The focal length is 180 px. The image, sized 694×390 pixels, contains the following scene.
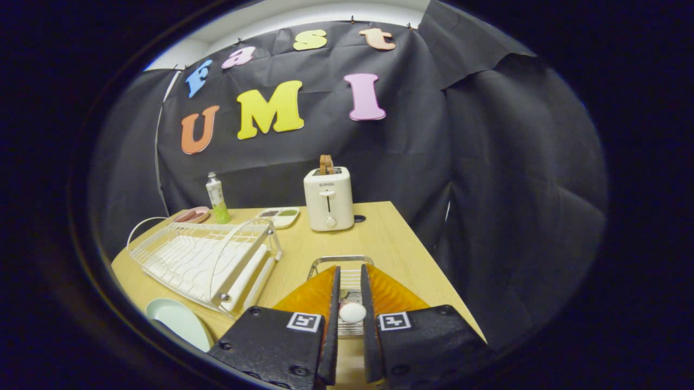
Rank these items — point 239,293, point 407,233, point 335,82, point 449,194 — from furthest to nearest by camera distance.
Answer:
1. point 449,194
2. point 335,82
3. point 407,233
4. point 239,293

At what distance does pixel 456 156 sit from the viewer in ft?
2.419

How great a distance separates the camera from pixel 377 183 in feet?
2.731

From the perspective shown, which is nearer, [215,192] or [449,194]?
[215,192]

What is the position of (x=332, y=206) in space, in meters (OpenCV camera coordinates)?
(-0.051, 0.020, 0.444)

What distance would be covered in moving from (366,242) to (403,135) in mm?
634

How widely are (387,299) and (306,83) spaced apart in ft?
3.082

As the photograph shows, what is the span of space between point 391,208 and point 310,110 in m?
0.613

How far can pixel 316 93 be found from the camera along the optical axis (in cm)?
66.8

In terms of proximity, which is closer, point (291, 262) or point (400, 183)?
point (291, 262)

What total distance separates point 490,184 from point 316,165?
750 millimetres

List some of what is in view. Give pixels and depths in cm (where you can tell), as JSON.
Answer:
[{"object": "spoon", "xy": [352, 312]}, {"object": "wire basket", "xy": [340, 261]}, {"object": "table", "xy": [379, 238], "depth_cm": 42.4}]

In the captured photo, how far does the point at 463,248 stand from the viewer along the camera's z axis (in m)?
0.690

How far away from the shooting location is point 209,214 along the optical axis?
0.635m

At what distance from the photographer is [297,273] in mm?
294

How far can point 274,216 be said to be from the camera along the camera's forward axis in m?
0.587

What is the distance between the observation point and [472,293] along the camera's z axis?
0.541 meters

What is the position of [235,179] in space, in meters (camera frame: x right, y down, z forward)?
(-0.593, -0.119, 0.737)
